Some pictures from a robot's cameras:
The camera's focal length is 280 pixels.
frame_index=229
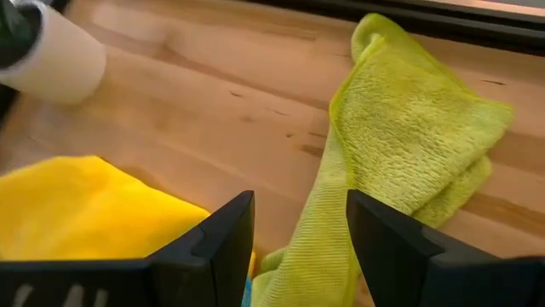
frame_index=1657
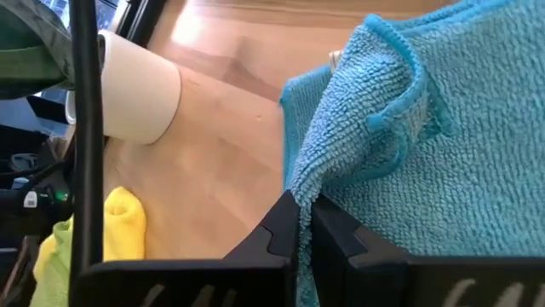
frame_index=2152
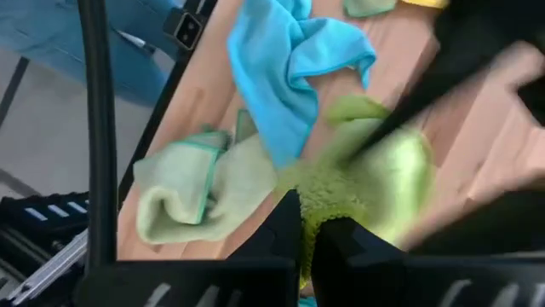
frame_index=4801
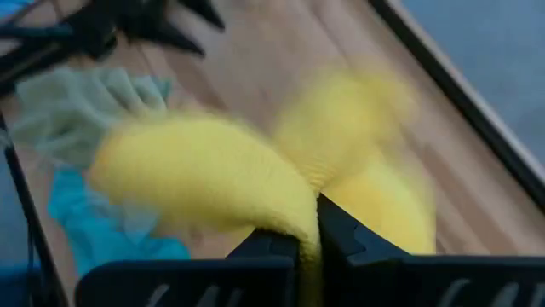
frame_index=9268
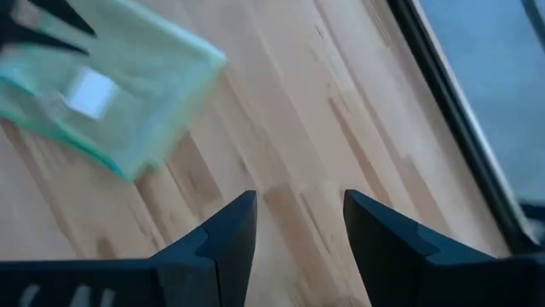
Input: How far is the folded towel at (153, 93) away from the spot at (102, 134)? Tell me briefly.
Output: Somewhere around 7.8 centimeters.
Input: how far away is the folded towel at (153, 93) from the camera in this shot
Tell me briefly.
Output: 34.0 centimeters or so.
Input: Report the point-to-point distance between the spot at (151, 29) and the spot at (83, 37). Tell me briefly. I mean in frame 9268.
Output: Best guess: 8.1 centimeters.
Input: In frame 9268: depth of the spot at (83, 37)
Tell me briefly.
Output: Estimated at 33.1 centimeters.
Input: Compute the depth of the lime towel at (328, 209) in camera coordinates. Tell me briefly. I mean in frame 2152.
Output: Roughly 8.4 centimeters.
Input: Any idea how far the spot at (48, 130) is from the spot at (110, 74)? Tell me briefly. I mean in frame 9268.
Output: 9.7 centimeters or so.
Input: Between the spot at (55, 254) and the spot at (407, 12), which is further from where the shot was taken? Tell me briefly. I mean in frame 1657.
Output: The spot at (55, 254), I'd say.
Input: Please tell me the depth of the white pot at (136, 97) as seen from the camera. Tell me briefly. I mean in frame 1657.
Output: About 26.4 centimeters from the camera.
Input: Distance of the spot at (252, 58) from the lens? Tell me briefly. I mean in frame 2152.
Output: Approximately 39.0 centimeters.
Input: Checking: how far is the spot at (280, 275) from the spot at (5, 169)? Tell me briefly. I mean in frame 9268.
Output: About 35.1 centimeters.
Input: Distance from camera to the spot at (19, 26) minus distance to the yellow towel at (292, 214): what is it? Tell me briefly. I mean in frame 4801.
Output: 41.2 centimeters, approximately.
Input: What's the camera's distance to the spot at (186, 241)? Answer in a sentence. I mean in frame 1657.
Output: I'd say 23.1 centimeters.
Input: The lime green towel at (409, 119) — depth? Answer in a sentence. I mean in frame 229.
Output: It's 22.1 centimeters away.
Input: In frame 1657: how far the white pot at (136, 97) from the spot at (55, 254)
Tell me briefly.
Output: Approximately 16.0 centimeters.
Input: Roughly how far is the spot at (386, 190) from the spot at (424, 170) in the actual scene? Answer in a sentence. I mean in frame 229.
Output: I get 3.2 centimeters.
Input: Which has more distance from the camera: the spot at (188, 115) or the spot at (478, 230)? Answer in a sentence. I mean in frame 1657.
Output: The spot at (188, 115) is further.
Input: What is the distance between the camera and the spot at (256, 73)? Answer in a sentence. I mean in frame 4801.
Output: I'd say 49.6 centimeters.
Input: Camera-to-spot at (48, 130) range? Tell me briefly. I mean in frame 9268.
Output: About 32.4 centimeters from the camera.
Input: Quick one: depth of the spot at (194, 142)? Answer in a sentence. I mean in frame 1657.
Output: I'd estimate 25.4 centimeters.
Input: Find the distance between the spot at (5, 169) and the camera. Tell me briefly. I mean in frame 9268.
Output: 31.8 centimeters.
